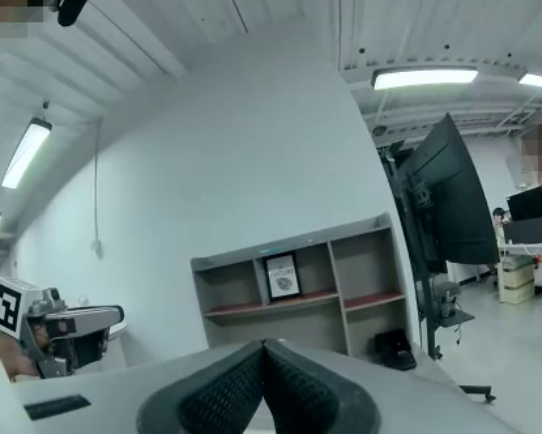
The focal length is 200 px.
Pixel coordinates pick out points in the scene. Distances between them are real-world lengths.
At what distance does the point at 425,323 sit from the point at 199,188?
1830mm

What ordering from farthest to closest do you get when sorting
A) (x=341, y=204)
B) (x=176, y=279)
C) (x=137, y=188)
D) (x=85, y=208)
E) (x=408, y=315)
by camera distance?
(x=85, y=208) > (x=137, y=188) > (x=176, y=279) > (x=341, y=204) > (x=408, y=315)

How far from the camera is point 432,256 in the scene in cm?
105.2

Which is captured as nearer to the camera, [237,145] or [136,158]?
[237,145]

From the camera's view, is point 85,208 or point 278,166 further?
point 85,208

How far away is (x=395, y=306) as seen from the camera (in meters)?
0.748

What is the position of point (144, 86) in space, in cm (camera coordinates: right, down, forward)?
(-107.1, -116.0, 140.2)

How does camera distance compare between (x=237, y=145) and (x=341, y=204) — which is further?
(x=237, y=145)

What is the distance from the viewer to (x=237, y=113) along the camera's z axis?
3.603 feet

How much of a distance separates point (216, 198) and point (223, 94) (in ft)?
2.230

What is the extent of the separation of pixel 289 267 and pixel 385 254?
441mm

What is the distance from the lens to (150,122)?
4.205 feet

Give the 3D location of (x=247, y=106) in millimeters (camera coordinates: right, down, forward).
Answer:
(-132, -645, 1090)

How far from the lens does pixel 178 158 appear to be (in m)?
1.149

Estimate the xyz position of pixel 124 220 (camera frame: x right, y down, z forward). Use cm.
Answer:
(-102.4, -0.2, 119.7)

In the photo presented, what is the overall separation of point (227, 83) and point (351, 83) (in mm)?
1294

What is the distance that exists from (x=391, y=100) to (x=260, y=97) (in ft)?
6.671

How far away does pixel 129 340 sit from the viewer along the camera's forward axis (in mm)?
1045

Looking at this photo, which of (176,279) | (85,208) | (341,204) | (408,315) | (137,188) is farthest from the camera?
(85,208)

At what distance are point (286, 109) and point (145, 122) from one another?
3.507 feet

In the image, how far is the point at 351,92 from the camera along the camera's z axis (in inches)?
75.57

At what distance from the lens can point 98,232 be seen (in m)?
1.263

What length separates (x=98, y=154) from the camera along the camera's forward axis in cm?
141.2
